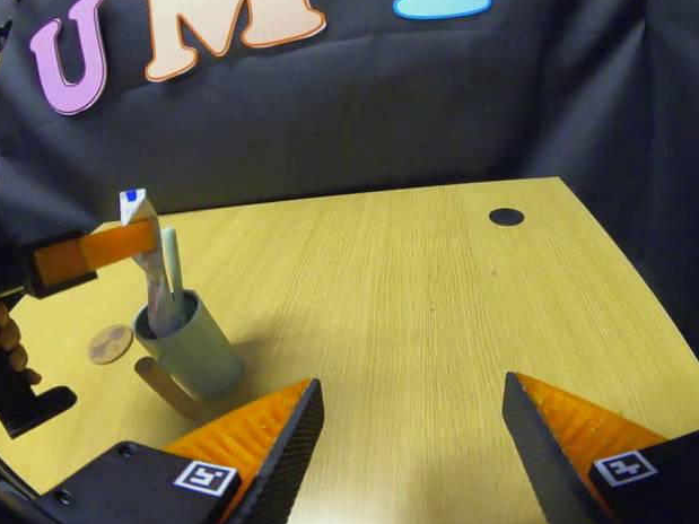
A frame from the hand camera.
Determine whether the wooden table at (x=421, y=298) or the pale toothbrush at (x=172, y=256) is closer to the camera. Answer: the pale toothbrush
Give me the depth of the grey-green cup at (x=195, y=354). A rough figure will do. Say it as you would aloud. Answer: thirty-one centimetres
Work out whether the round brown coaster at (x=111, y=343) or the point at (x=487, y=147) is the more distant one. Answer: the point at (x=487, y=147)
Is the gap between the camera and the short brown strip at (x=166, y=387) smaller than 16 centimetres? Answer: no
